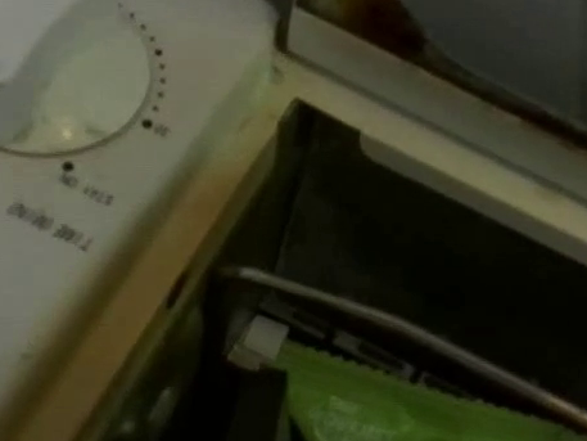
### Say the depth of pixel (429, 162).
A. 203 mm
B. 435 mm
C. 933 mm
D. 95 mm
A. 203 mm

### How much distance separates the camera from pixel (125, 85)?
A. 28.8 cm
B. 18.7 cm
B. 18.7 cm

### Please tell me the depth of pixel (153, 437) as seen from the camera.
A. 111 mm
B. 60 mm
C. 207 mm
C. 207 mm

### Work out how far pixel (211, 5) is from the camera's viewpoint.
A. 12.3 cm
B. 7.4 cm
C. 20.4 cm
C. 20.4 cm

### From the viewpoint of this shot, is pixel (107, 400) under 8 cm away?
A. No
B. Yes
A. No

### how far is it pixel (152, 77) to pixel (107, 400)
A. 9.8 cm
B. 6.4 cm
B. 6.4 cm

